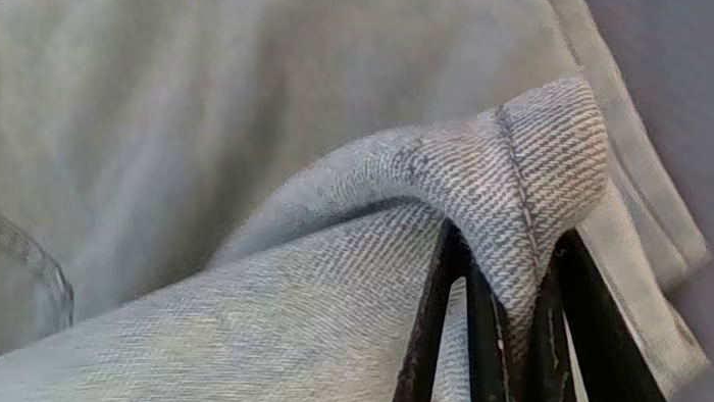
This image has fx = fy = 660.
Compute the depth of point (254, 12) in camera coordinates. Round it.
Point (254, 12) appears at a camera distance of 29 cm.
What is the depth value of the denim shorts at (99, 166)? Round it.
The image puts the denim shorts at (99, 166) at a depth of 30 cm.
So how far away from us is point (425, 117) in this picture? Round it.
In this image, the depth of point (425, 117) is roughly 27 cm.
How far is point (357, 94) from the denim shorts at (99, 166)? Round it.
The real-world distance between point (357, 94) and the denim shorts at (99, 166) is approximately 12 cm.
